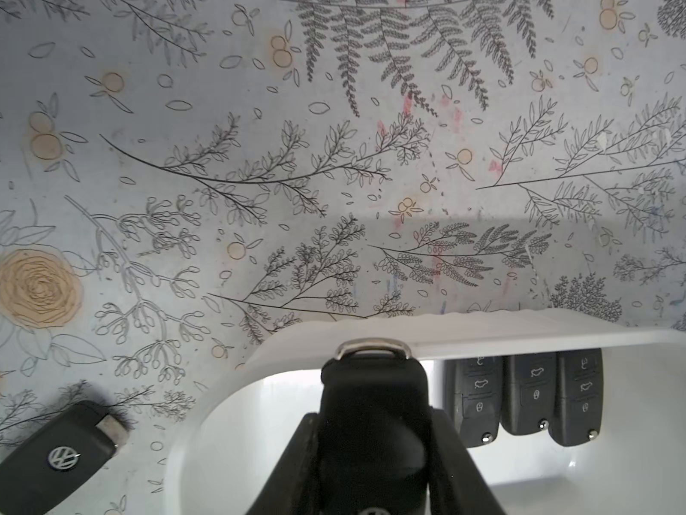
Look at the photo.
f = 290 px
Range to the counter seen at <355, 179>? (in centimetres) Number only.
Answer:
15.9
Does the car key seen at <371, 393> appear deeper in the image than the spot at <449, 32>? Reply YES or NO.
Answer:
NO.
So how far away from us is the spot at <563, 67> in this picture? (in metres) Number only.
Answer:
0.154
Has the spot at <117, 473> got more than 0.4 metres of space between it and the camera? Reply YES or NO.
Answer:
NO.
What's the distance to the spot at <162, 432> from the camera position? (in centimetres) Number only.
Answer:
17.7
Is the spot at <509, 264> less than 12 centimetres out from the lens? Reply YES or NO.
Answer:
NO.
